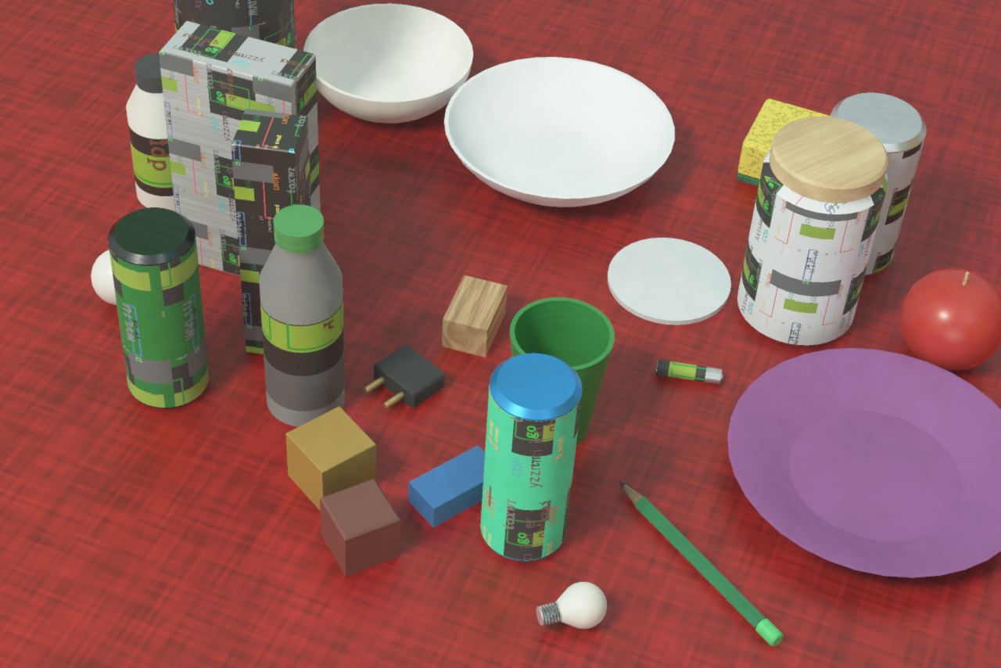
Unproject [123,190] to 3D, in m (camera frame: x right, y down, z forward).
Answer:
(-0.280, -0.107, 1.319)

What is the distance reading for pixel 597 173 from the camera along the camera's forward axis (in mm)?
1354

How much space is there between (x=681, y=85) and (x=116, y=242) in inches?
21.73

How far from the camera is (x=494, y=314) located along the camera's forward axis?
1205mm

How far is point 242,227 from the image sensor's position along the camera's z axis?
44.28 inches

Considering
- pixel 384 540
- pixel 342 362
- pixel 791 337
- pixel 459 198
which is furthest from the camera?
pixel 459 198

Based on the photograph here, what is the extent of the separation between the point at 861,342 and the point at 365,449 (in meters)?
0.372

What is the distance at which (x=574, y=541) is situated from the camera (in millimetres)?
1098

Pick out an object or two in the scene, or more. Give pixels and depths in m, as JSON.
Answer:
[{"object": "can", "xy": [159, 307], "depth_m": 1.094}, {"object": "bowl", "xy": [389, 61], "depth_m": 1.441}]

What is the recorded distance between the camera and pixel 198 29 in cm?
116.2

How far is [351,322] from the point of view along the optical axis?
1.229 meters

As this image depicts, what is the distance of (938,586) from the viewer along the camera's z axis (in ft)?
3.566

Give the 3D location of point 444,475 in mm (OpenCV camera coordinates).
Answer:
(-35, 88, 1107)

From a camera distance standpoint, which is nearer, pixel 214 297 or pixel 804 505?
pixel 804 505

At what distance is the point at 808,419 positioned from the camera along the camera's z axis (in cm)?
117.6

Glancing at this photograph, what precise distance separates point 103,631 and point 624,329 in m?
0.417

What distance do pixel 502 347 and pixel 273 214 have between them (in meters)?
0.197

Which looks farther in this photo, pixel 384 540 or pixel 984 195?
pixel 984 195
